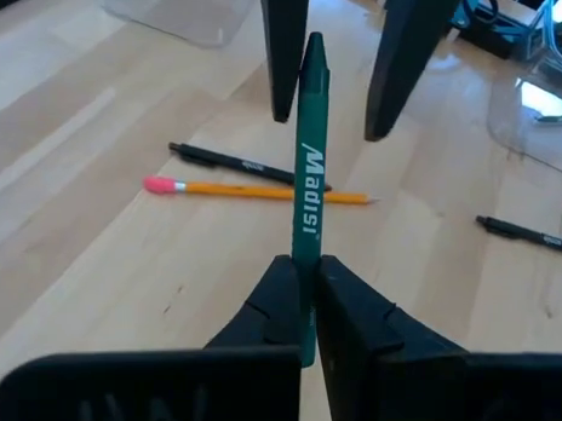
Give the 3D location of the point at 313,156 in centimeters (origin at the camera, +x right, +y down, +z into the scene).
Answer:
(0.8, -1.4, 10.1)

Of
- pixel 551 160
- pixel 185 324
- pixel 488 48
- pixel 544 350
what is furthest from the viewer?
pixel 488 48

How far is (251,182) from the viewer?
1.116 ft

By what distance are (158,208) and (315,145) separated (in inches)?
9.15

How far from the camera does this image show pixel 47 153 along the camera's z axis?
0.31m

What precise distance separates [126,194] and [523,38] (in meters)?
0.53

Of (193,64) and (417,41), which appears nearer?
(417,41)

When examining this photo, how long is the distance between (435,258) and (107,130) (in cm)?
30.5

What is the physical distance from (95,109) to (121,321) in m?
0.20

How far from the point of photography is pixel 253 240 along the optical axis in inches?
12.26

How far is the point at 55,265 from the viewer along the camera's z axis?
0.877 feet

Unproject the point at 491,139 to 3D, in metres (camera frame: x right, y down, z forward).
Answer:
(0.235, -0.079, 0.442)

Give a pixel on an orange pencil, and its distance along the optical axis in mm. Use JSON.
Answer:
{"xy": [257, 189], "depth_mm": 331}

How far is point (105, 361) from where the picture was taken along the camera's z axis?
0.04m

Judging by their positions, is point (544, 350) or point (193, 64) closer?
point (544, 350)

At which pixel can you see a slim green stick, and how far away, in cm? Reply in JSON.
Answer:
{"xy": [307, 174], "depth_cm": 10.2}

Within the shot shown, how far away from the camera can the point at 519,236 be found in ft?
1.23

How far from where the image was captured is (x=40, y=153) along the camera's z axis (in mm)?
310

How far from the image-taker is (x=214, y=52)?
419mm

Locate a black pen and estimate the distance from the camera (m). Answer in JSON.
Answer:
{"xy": [240, 168], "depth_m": 0.341}
